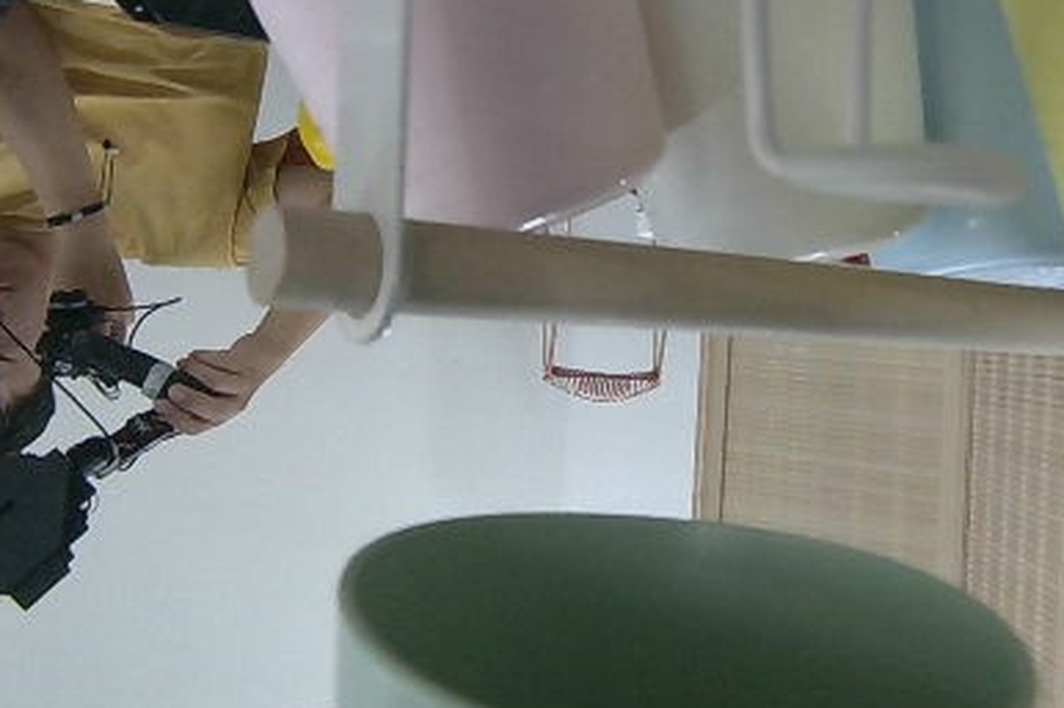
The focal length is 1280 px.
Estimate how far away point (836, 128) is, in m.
0.240
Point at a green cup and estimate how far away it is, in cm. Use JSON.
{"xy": [566, 681], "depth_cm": 17.4}
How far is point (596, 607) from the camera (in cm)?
17.7
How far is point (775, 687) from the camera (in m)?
0.172
